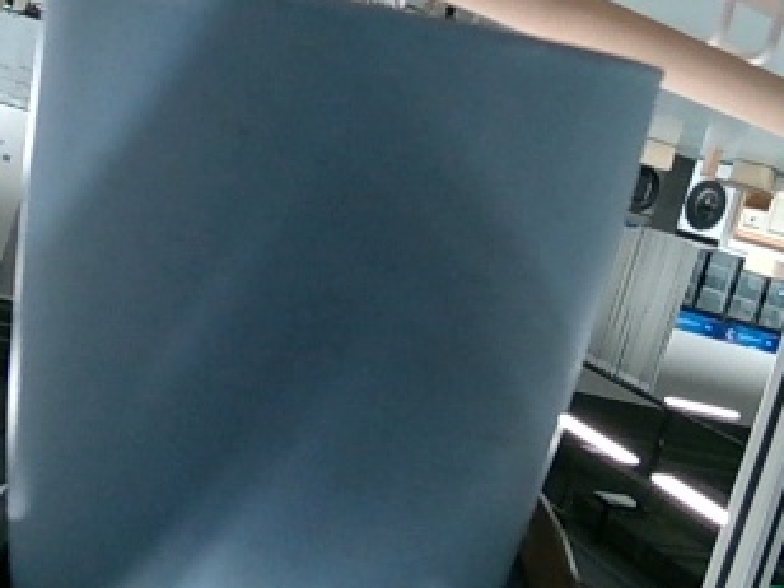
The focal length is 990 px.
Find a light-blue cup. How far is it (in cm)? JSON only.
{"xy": [322, 225], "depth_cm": 9.9}
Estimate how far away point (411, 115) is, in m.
0.10
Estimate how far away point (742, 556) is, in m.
0.87
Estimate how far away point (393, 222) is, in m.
0.10
